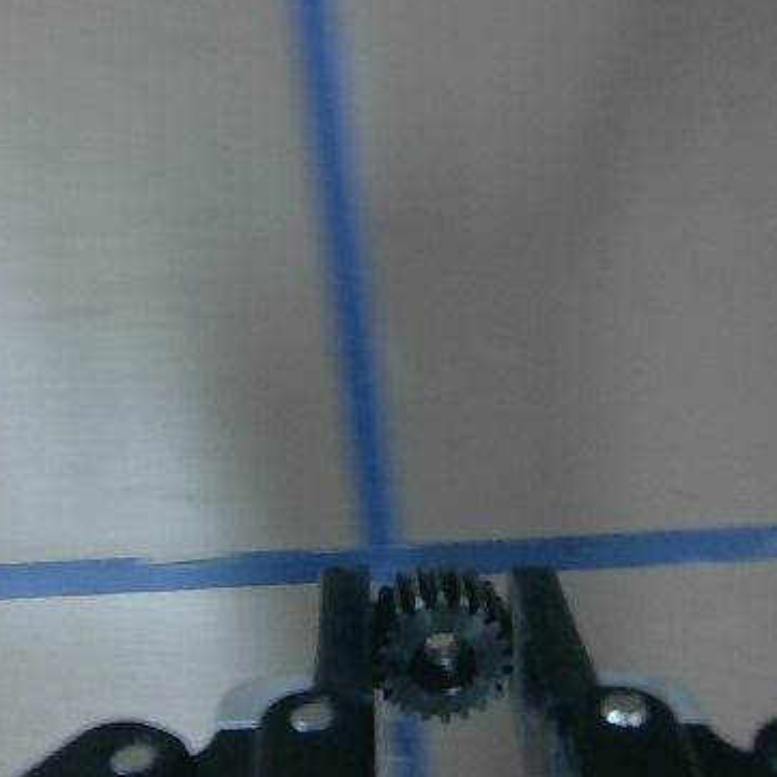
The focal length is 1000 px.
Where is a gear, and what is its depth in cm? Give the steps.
Position in the image: (444, 642)
Endpoints: (377, 645), (511, 645)
Apparent size = 511 − 377 = 134 px
True size ≈ 1.8 cm
Distance = focal length × true size / apparent size = 1000 × 1.8 / 134 = 13.4 cm
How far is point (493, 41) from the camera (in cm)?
24.1
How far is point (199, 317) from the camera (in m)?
0.256
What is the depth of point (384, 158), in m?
0.248
